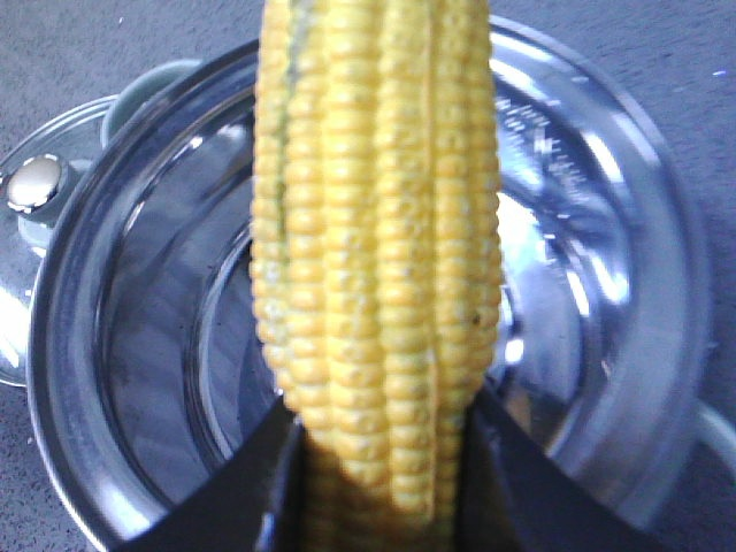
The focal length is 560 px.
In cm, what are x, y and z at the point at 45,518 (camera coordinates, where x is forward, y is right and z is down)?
(31.3, -18.1, 14.0)

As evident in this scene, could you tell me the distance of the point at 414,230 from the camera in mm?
83

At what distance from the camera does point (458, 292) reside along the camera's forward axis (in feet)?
0.279

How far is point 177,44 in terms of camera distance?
0.488 m

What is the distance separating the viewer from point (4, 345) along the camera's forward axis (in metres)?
0.373

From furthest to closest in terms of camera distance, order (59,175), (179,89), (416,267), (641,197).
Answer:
(59,175)
(179,89)
(641,197)
(416,267)

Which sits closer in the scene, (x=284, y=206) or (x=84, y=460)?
(x=284, y=206)

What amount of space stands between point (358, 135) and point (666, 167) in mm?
143

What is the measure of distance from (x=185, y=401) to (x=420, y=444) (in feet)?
0.666

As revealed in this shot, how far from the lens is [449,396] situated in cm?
8.8

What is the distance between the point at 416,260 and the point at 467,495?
0.114 feet

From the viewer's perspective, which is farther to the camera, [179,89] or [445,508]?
[179,89]

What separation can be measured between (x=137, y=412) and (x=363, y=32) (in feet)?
0.623

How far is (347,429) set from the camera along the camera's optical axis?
0.274 ft

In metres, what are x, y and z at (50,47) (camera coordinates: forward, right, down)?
(0.521, -0.296, -0.198)

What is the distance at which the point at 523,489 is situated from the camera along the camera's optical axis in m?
0.073

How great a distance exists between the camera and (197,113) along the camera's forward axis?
0.265 m

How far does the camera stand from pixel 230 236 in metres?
0.291

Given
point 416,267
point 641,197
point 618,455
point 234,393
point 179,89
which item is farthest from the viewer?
point 234,393

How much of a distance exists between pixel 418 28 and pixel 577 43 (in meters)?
0.368

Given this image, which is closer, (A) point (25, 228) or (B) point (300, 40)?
(B) point (300, 40)

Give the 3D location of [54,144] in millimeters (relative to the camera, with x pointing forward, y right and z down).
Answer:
(456, -255, -96)

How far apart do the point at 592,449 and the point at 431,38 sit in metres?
0.125
